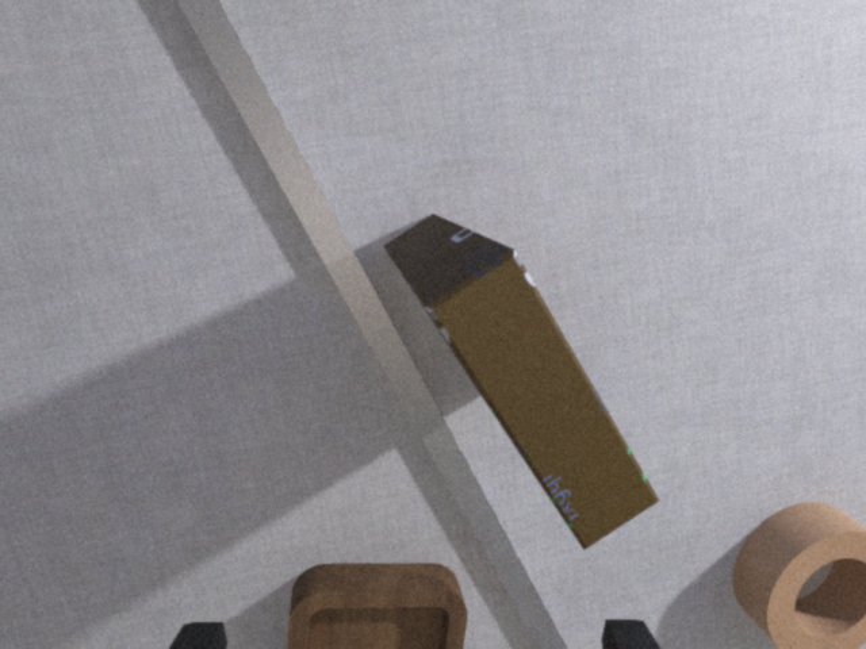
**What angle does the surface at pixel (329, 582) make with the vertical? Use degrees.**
0

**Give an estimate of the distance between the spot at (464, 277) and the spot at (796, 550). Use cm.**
18.1

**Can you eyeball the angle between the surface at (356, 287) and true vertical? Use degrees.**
90

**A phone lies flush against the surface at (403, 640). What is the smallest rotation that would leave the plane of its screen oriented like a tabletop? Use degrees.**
0

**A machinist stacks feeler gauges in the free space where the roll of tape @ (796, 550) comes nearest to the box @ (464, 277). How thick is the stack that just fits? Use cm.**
11.2

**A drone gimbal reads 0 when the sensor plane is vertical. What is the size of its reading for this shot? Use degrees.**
73

